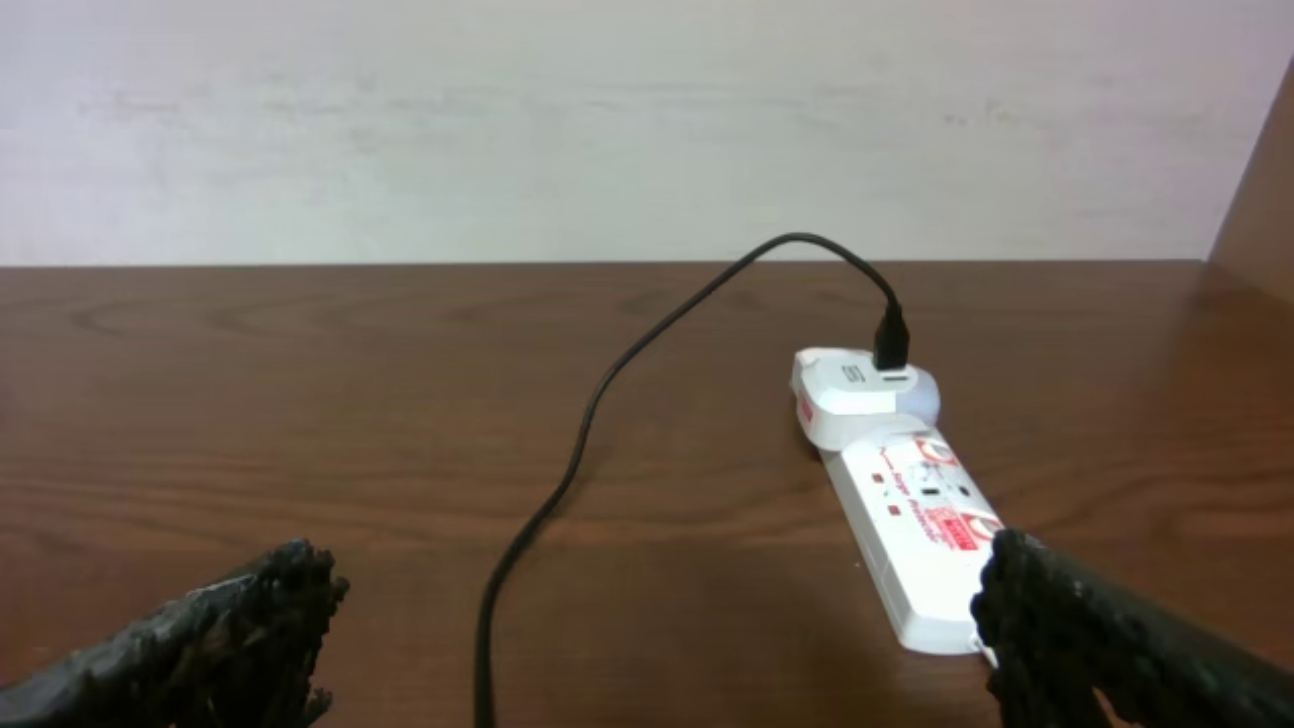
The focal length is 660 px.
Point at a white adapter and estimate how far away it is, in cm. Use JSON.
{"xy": [918, 512], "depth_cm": 30.3}
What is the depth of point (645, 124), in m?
0.55
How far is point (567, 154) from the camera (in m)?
0.56
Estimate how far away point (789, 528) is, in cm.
32.3
